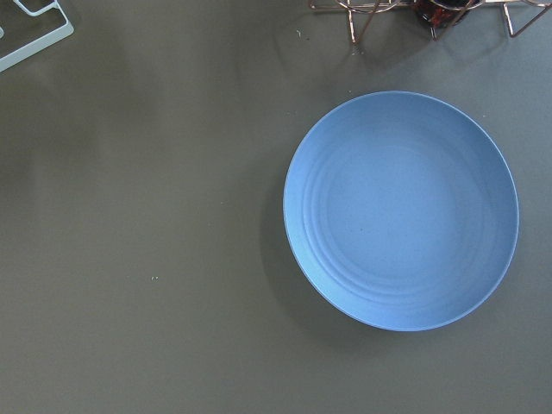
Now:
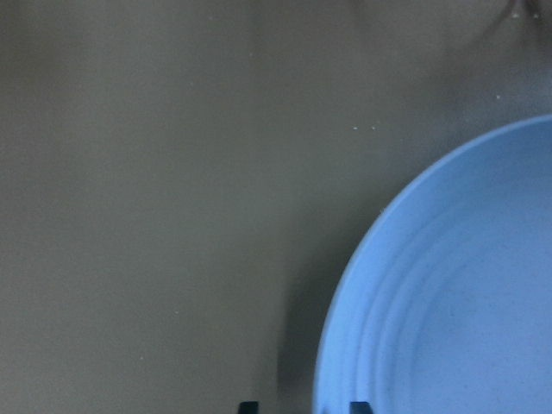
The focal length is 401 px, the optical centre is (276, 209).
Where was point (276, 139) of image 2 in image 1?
[254, 121]
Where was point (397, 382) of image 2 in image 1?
[321, 217]
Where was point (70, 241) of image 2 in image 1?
[169, 177]
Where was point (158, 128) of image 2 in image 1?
[201, 123]
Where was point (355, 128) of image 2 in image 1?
[288, 112]
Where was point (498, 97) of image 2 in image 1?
[349, 91]
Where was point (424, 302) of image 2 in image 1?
[328, 182]
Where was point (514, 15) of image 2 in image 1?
[352, 53]
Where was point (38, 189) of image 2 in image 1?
[152, 156]
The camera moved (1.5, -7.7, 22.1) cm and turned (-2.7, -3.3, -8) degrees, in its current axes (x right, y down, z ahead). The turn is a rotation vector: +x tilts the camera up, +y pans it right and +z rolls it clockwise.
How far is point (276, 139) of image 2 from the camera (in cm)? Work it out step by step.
Match in image 1: (254, 121)
Lens distortion: small
Without the rotation = (254, 121) rotated by (2.7, 3.3, 8) degrees = (291, 100)
Disparity in y = 100 - 139 = -39 px
Pixels from centre = 100 - 209 = -109 px
Depth = (focal length * move down - pixels from centre * move ahead) / disparity = (401 * (-7.7) - (-109) * 22.1) / (-39) = (-3087.7 - (-2408.9)) / (-39) = -678.8 / (-39) = 17.4 cm
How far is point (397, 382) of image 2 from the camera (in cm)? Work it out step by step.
Match in image 1: (321, 217)
Lens distortion: small
Without the rotation = (321, 217) rotated by (2.7, 3.3, 8) degrees = (344, 206)
Disparity in y = 206 - 382 = -176 px
Pixels from centre = 206 - 209 = -3 px
Depth = (focal length * move down - pixels from centre * move ahead) / disparity = (401 * (-7.7) - (-3) * 22.1) / (-176) = (-3087.7 - (-66.3)) / (-176) = -3021.4 / (-176) = 17.2 cm
